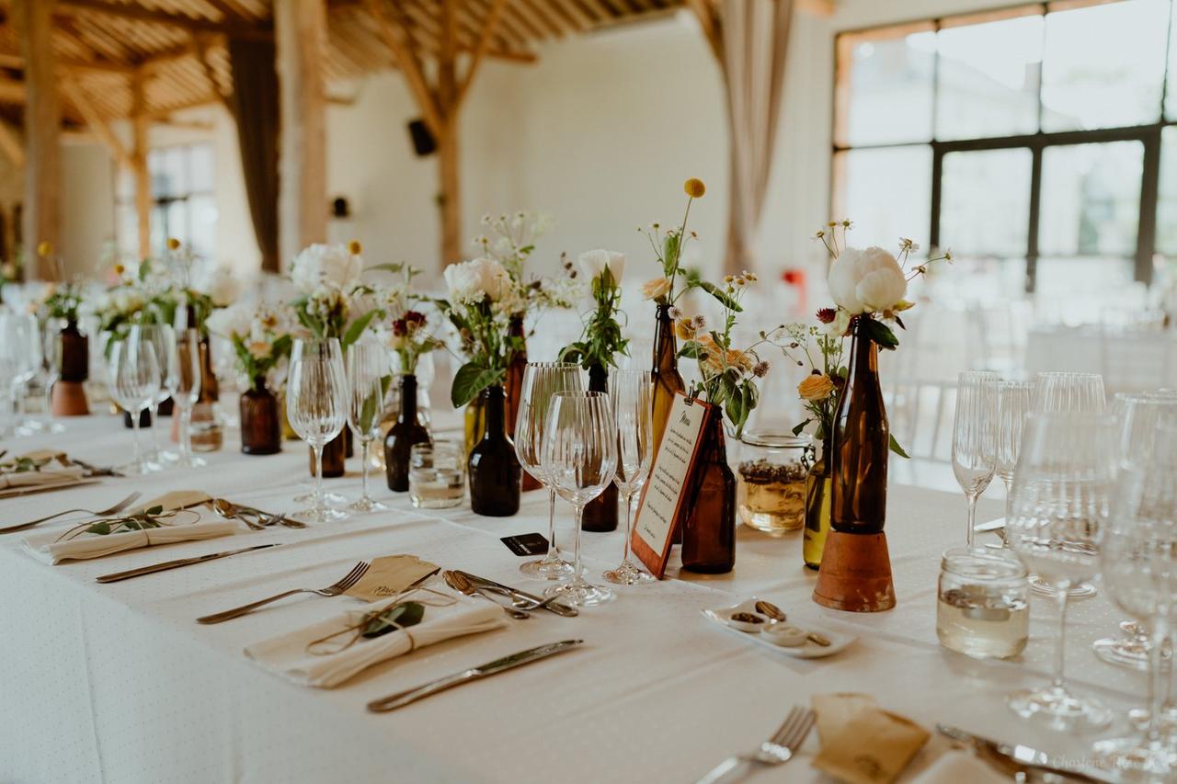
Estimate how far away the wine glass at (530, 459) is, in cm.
119.7
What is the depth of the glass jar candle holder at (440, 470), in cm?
166.5
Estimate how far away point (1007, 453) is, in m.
1.287
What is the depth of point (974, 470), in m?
1.299
